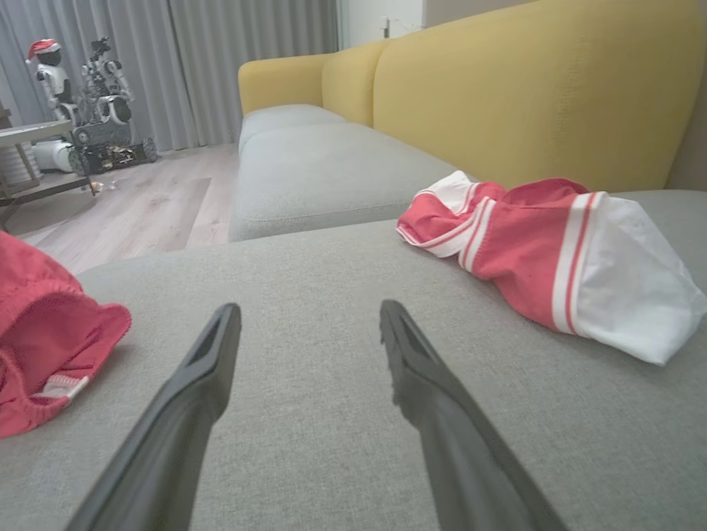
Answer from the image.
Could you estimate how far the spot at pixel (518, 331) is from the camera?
Depth: 302mm.
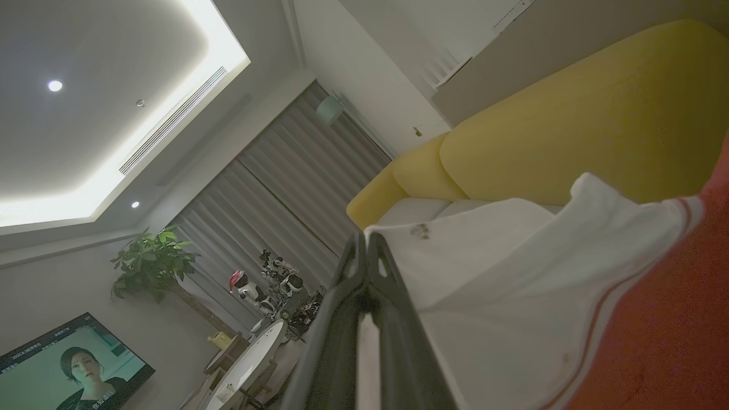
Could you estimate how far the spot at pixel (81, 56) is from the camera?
Depth: 1666mm.
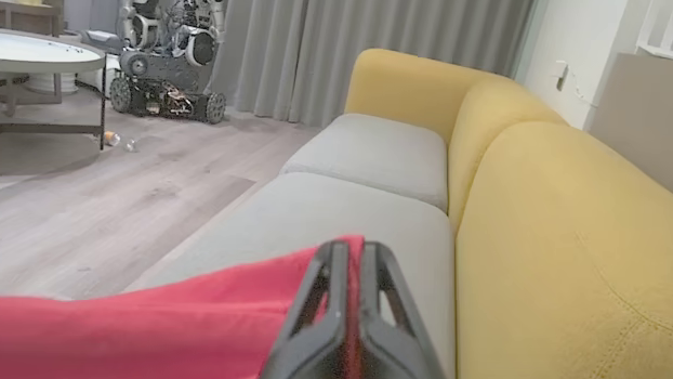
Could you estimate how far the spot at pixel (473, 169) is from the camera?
Depth: 1545mm.
